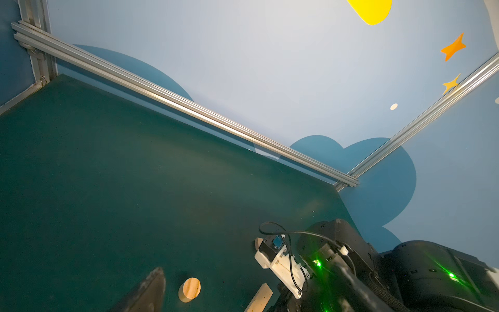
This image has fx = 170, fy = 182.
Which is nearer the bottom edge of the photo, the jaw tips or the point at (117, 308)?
The point at (117, 308) is nearer the bottom of the photo than the jaw tips.
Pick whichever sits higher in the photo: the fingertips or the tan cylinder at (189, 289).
The fingertips are higher in the photo.
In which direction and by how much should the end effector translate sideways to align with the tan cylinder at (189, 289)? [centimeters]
Looks like 9.0 cm to the left.
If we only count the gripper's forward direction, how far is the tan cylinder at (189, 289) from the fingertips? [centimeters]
Close to 11.6 cm.
